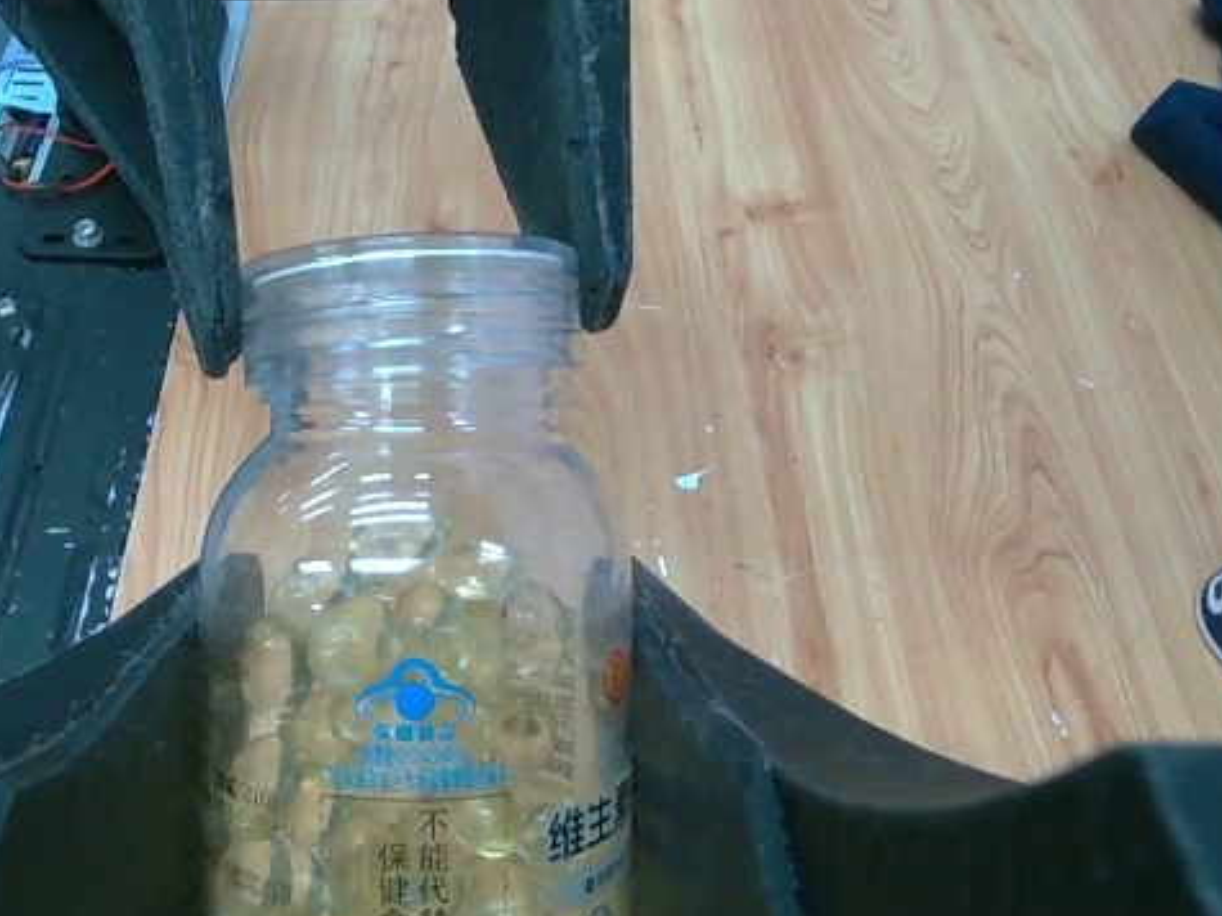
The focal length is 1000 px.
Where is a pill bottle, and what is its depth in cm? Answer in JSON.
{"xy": [415, 567], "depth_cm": 9.6}
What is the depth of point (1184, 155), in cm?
50.4
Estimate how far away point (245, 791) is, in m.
0.100
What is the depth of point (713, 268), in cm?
47.7
